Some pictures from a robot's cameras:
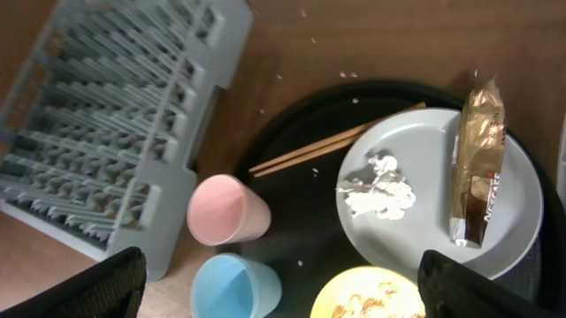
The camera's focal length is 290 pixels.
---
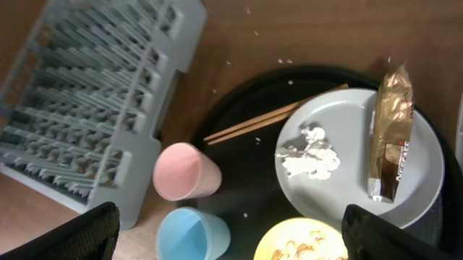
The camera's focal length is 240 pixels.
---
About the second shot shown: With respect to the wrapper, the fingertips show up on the left side of the frame.
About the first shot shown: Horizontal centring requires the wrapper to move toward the left.
